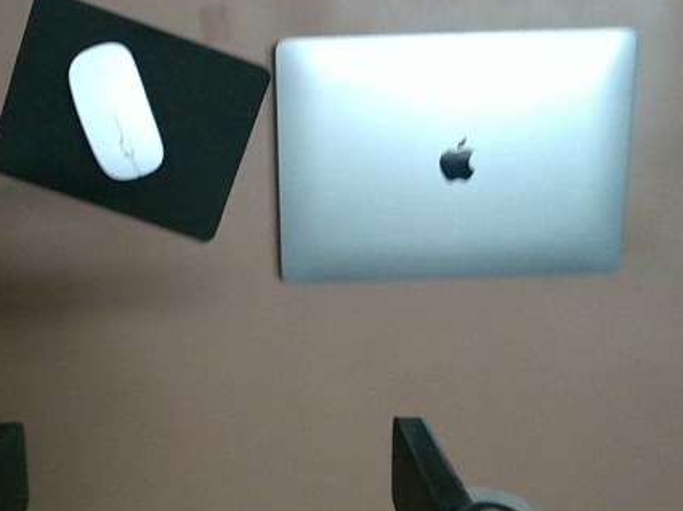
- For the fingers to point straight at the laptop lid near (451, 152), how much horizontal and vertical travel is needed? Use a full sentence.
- To aim the arm at the laptop lid near (451, 152), jog it 18.0 cm right and 6.9 cm up.
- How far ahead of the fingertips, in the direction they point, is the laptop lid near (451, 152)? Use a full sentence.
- Ignoring sideways offset, the laptop lid near (451, 152) is ahead of the fingertips along the gripper's axis by 37.4 cm.
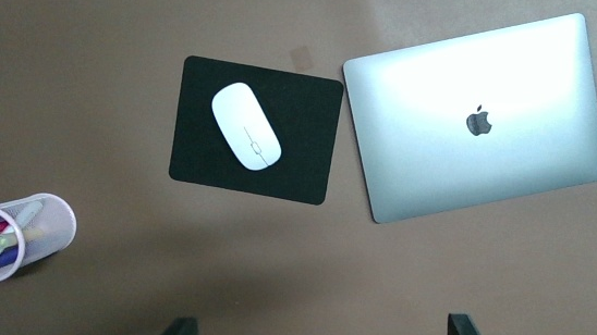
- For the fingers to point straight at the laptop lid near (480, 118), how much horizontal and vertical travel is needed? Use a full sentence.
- To aim the arm at the laptop lid near (480, 118), jog it 17.1 cm right and 9.0 cm up.
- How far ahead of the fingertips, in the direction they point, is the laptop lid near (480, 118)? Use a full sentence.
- Ignoring sideways offset, the laptop lid near (480, 118) is ahead of the fingertips along the gripper's axis by 37.2 cm.
